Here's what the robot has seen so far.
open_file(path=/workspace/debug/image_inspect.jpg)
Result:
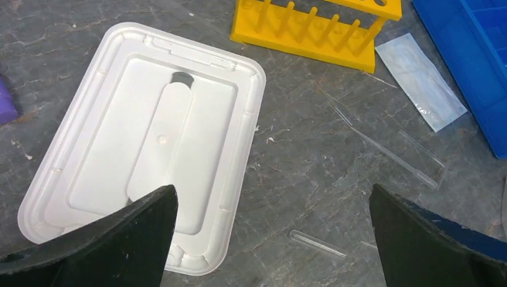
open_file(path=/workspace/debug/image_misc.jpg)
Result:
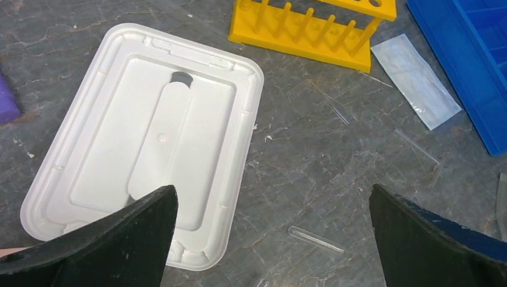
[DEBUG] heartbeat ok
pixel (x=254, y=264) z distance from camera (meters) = 0.398
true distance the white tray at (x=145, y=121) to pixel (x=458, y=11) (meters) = 0.522
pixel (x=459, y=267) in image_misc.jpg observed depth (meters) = 0.072
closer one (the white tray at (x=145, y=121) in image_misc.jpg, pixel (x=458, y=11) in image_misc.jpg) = white tray at (x=145, y=121) in image_misc.jpg
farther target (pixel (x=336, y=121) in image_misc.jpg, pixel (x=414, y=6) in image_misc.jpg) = pixel (x=414, y=6) in image_misc.jpg
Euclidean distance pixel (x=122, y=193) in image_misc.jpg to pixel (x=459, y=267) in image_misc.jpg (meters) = 0.382
